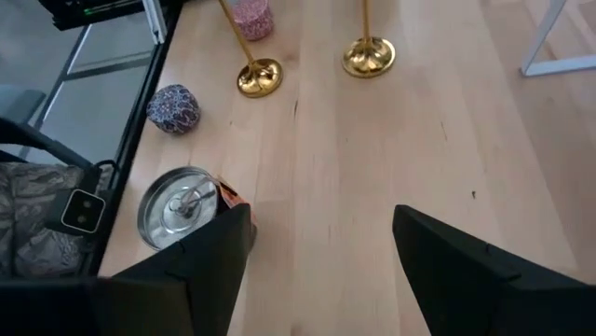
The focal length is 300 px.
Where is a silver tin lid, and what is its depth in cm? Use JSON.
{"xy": [179, 202], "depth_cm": 24.9}
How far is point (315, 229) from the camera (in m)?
0.301
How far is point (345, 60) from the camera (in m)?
0.388
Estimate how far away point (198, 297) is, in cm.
6.3
